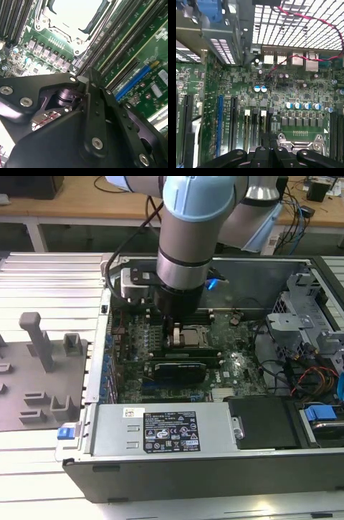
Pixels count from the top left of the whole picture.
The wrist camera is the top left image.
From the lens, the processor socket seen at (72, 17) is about 6 inches away.
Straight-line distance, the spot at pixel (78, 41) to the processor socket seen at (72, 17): 1 inch.
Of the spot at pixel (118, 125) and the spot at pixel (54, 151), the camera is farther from the spot at pixel (118, 125).
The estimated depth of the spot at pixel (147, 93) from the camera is 6 inches.
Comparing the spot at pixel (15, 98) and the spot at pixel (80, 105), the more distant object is the spot at pixel (80, 105).
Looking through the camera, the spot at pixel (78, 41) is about 7 inches away.
